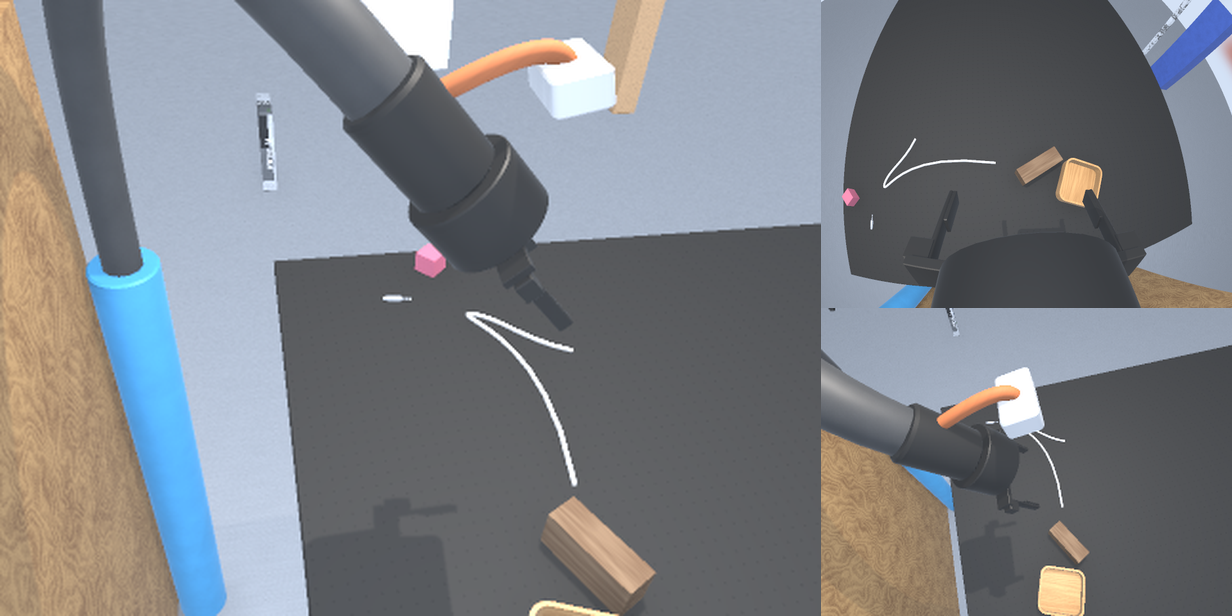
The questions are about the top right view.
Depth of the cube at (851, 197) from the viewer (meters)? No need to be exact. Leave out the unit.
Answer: 0.30
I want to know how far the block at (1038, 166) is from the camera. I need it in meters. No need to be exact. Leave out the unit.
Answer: 0.38
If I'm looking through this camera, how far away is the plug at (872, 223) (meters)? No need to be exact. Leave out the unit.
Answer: 0.32
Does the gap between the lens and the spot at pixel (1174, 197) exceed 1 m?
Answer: No
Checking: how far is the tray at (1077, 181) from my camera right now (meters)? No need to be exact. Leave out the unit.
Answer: 0.42
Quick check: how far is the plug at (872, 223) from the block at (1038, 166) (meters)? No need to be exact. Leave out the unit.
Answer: 0.40
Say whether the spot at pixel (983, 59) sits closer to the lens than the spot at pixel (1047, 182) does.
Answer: No
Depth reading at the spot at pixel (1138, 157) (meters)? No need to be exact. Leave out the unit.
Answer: 0.47
